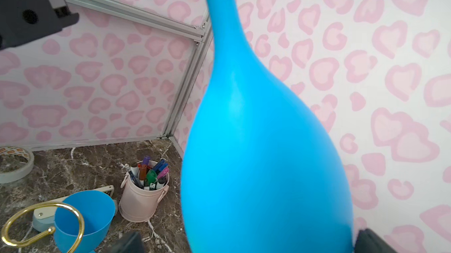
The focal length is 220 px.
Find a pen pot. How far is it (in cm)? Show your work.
Pixel: (138, 202)
Edge pixels: (121, 198), (162, 197)
Size in the image = sqrt((162 - 121)^2 + (198 - 197)^2) = 41 px
True size: about 9.7 cm
Distance = focal length * true size / size in the image = 220 * 9.7 / 41 = 52.0 cm
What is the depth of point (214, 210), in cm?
7.5
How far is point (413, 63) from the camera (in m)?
0.407
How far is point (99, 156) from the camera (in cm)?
65.4
